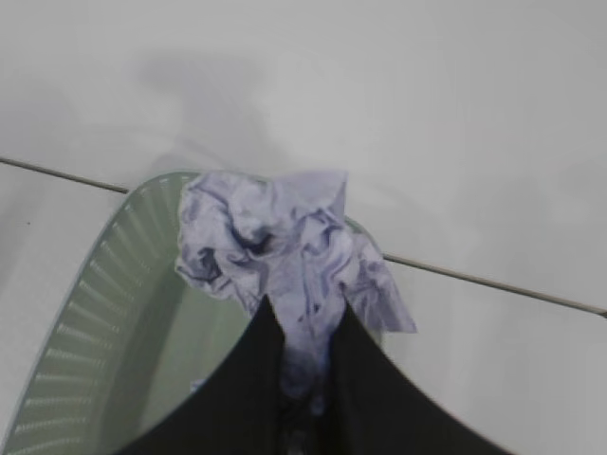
Input: What's the camera depth reading for the white table near x=428, y=114 in mm?
Output: around 416 mm
Input: How far off is the green basket near x=96, y=312 from whoever took this picture in mm?
Output: around 257 mm
Input: nearer the camera? point x=591, y=152 or point x=559, y=300
Output: point x=559, y=300
Input: Which one is closer to the lens, point x=420, y=404 or point x=178, y=187, in this image?
Output: point x=420, y=404
Input: From this vantage point, how far off is point x=526, y=108 in mm?
Output: around 438 mm
Input: What's the z-distance of point x=542, y=122 from the camera in mm?
Output: around 436 mm
